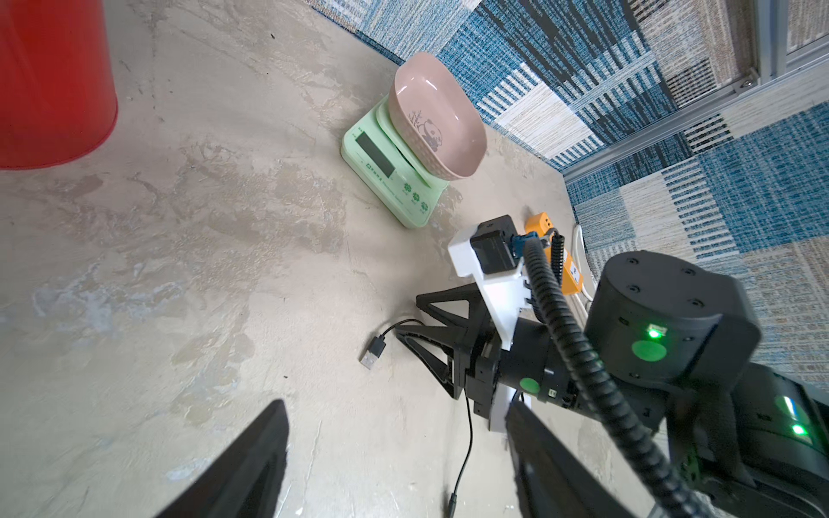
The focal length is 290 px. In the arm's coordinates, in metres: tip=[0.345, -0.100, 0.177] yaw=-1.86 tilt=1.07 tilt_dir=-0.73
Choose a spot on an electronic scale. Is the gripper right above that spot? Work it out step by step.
Electronic scale: pixel (403, 201)
Going straight down, the gripper lands at: (267, 407)
Error right in the picture ≈ 0.105 m
Error up in the picture ≈ 0.195 m
Picture right, in the arm's axes = (cos(yaw), sin(yaw)) = (cos(-1.86), sin(-1.86)) = (-0.285, -0.958)
Picture up, in the arm's axes = (-sin(yaw), cos(yaw)) = (0.958, -0.285)
Move = error right × picture right + error up × picture up = 0.105 × (-0.285, -0.958) + 0.195 × (0.958, -0.285) = (0.157, -0.156) m
Target = tip + move = (0.345, -0.100) + (0.157, -0.156) = (0.502, -0.256) m
Distance to move = √(0.157² + (-0.156)²) = 0.221 m
Lined up (within 0.02 m)? 0.221 ≥ 0.02, so no
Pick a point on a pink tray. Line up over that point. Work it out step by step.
Pink tray: pixel (438, 116)
Going straight down, the gripper lands at: (267, 407)
Error right in the picture ≈ 0.137 m
Error up in the picture ≈ 0.314 m
Picture right, in the arm's axes = (cos(yaw), sin(yaw)) = (cos(-1.86), sin(-1.86)) = (-0.285, -0.958)
Picture up, in the arm's axes = (-sin(yaw), cos(yaw)) = (0.958, -0.285)
Move = error right × picture right + error up × picture up = 0.137 × (-0.285, -0.958) + 0.314 × (0.958, -0.285) = (0.262, -0.221) m
Target = tip + move = (0.345, -0.100) + (0.262, -0.221) = (0.607, -0.321) m
Distance to move = √(0.262² + (-0.221)²) = 0.343 m
Lined up to begin with (within 0.02 m)? 0.343 ≥ 0.02, so no
